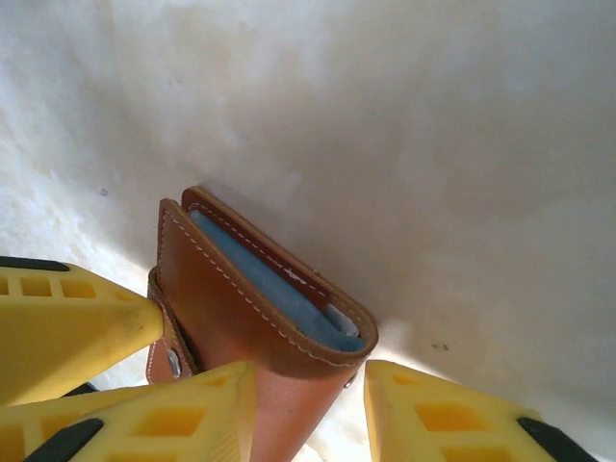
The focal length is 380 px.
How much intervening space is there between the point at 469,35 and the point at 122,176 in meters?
0.129

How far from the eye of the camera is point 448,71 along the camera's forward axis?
0.219ft

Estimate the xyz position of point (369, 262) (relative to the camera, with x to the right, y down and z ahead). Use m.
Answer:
(0.015, 0.007, 0.094)

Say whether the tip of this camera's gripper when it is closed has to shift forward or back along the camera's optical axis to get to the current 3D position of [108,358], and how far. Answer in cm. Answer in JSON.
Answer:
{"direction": "forward", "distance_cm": 3.6}

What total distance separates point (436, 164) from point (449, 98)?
12 mm

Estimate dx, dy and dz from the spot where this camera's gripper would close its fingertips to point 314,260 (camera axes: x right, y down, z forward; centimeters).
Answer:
(0.1, -2.8, 1.1)

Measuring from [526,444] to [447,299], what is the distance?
0.111 ft

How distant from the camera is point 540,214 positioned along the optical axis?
6.7 cm

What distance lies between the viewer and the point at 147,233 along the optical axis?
15.1cm

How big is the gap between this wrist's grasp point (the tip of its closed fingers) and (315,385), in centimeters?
0.2

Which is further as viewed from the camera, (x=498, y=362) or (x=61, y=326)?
(x=61, y=326)

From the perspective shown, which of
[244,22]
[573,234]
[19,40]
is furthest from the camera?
[19,40]

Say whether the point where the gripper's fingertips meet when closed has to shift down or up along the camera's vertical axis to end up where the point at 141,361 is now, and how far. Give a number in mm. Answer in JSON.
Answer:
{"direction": "down", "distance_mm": 36}

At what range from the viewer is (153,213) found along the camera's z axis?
0.143 metres

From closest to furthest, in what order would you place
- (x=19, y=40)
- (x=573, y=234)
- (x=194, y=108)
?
(x=573, y=234), (x=194, y=108), (x=19, y=40)

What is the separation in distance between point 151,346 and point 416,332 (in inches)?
4.40

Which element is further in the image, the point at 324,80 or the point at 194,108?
the point at 194,108

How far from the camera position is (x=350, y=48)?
75mm

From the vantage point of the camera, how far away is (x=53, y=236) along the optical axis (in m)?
0.216

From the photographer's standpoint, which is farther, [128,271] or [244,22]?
[128,271]

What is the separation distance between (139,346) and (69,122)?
0.310 ft

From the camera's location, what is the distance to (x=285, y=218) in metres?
0.104

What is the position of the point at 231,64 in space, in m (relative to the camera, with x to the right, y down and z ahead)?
(-0.019, -0.042, 0.094)

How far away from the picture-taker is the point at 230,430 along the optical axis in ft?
0.224

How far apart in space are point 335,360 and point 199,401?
3.2 centimetres

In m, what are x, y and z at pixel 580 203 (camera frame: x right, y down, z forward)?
(0.046, -0.005, 0.063)

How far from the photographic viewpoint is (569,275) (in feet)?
0.225
